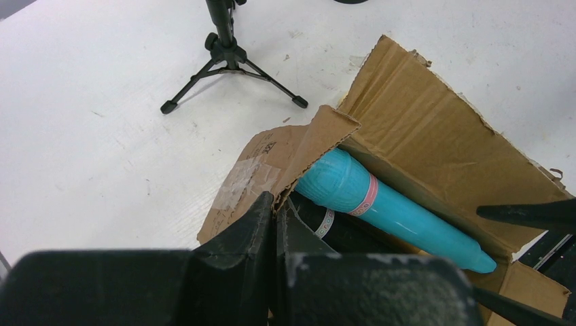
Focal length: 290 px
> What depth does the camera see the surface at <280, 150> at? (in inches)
About 7.4in.
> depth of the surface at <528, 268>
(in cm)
Depth: 27.7cm.
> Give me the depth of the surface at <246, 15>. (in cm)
Maybe 42.7cm.
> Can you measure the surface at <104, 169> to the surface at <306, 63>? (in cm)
It's about 31.1cm.
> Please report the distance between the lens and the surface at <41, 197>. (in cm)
37.8cm, roughly.
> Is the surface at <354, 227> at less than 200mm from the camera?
no
